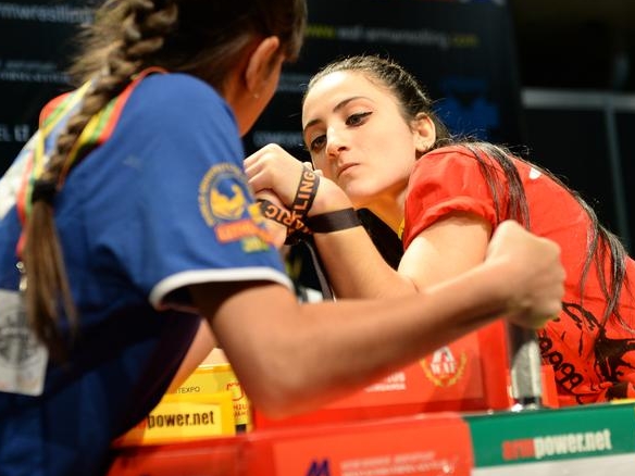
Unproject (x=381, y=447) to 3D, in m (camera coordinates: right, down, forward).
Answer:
(0.06, 0.18, 1.06)

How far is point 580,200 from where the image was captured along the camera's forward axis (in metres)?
1.90

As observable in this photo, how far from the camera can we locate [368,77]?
237 cm

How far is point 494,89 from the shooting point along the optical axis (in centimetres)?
468

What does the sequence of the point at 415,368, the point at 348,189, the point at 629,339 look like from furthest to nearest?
the point at 348,189, the point at 629,339, the point at 415,368

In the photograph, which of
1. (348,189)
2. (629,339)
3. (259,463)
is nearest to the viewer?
(259,463)

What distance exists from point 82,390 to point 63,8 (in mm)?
3030

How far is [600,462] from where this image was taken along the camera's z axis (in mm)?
1187

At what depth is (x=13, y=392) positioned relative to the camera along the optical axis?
1.12 meters

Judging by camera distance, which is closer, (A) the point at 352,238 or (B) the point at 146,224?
(B) the point at 146,224

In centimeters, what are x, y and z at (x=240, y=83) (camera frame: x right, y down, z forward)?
(-8, -17, 127)

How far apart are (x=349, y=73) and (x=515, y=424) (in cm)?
131

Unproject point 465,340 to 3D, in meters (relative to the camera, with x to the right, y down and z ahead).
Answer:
(0.17, 0.12, 1.36)

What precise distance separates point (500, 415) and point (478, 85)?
3626mm

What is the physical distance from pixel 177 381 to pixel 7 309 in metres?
0.47

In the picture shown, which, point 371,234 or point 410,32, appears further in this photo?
point 410,32

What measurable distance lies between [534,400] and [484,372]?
0.10 m

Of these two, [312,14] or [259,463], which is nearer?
[259,463]

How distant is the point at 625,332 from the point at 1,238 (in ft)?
3.15

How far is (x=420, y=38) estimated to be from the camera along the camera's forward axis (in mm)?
4587

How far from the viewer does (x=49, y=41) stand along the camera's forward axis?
3.92m

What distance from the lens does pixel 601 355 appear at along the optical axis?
1.73 m

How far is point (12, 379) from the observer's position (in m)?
1.12
